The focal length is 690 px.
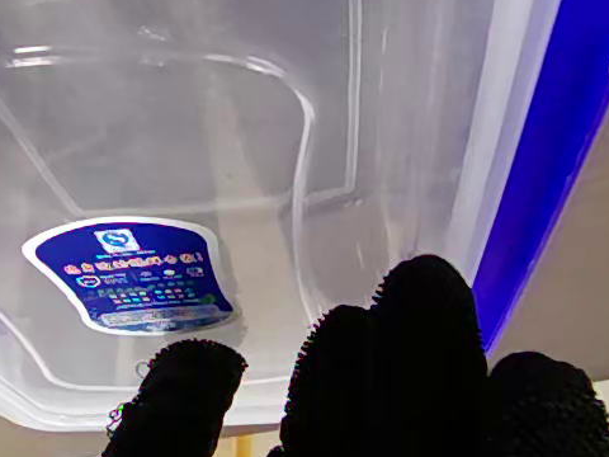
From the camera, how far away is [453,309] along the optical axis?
0.344ft

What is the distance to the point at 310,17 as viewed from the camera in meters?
0.164

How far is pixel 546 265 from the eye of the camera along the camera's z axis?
29.9cm

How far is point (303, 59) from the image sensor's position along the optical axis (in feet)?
0.580

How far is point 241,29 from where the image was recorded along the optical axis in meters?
0.167

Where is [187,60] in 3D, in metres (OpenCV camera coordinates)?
(-0.030, -0.043, 0.174)

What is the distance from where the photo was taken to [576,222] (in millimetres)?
270

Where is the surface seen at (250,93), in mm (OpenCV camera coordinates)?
(-15, -36, 186)

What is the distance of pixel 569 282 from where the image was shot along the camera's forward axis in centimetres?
31.6

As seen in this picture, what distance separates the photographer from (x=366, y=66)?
179mm

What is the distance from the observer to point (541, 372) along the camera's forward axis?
0.313 feet
